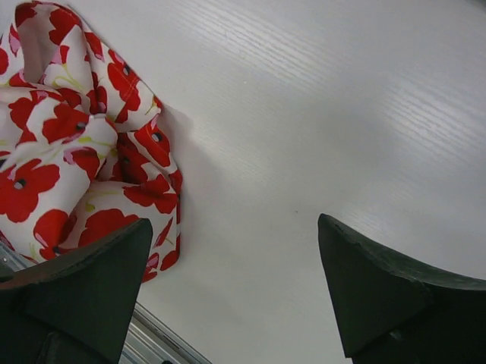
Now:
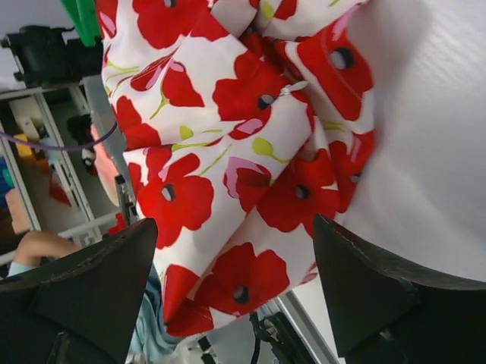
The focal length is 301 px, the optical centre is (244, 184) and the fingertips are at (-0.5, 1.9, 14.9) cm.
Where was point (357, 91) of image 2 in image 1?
[166, 151]
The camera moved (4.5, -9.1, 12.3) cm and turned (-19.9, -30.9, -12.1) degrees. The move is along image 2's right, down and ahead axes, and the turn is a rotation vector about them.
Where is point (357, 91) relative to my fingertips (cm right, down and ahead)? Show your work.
In image 1: (166, 151)
Lens distortion: small
With the camera's turn undone = (166, 151) rotated by (19.9, 30.9, 12.1) degrees = (356, 33)
Disparity in y = 33 - 91 = -58 px
Pixels from centre = 33 - 184 = -151 px
Depth = (focal length × move down - pixels from centre × move ahead) / disparity = (301 × (-9.1) - (-151) × 12.3) / (-58) = (-2739.1 - (-1857.3)) / (-58) = -881.8 / (-58) = 15.2 cm
Right of the camera = (x - centre x) × depth / focal length = (357 - 244) × 15.2 / 301 = 5.7 cm
Down from the camera = (y - centre y) × depth / focal length = (91 - 184) × 15.2 / 301 = -4.7 cm
Offset = (right, down, depth) - fingertips = (5.7, -4.7, 15.2) - (-0.5, 1.9, 14.9) = (6.2, -6.6, 0.3) cm
Would the fingertips close on that exact spot? no
